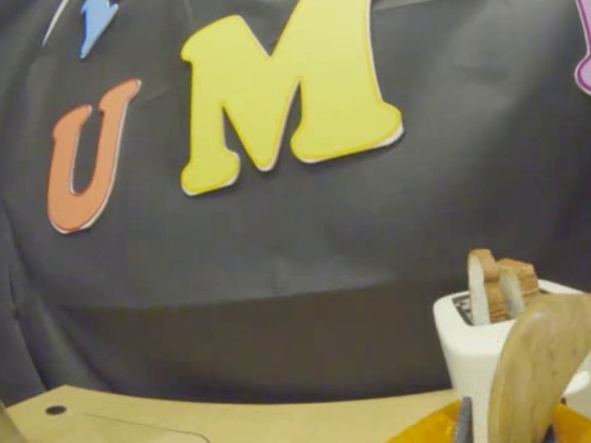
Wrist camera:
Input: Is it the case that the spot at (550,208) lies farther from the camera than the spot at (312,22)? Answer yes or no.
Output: no
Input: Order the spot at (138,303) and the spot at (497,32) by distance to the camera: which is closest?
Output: spot at (497,32)
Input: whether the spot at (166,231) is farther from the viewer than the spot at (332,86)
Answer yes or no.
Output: yes
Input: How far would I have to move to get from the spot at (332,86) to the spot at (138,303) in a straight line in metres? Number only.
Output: 0.514
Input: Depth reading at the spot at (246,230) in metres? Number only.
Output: 0.605
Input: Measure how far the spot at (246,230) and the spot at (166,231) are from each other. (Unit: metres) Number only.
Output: 0.167
